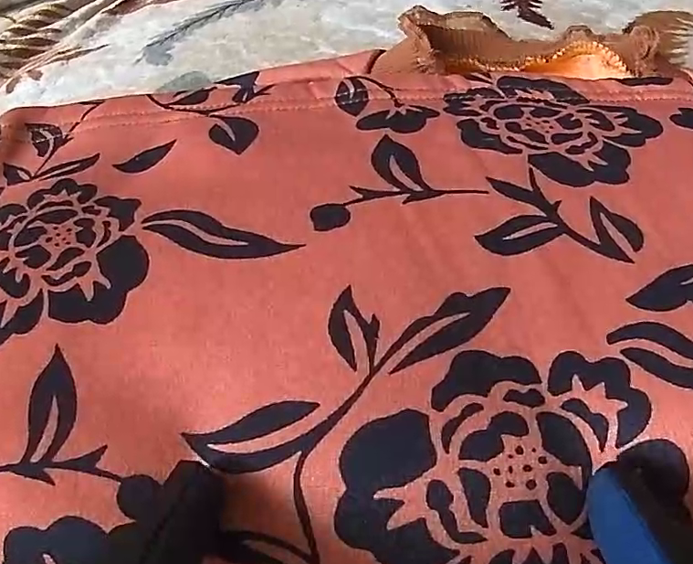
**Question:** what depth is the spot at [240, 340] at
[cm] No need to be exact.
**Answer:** Approximately 13 centimetres.

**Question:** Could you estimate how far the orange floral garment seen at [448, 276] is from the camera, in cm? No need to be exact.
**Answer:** Approximately 14 centimetres.

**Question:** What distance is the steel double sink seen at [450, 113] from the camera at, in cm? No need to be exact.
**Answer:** Not found.

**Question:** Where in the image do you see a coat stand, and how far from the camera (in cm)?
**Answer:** Coat stand not found.

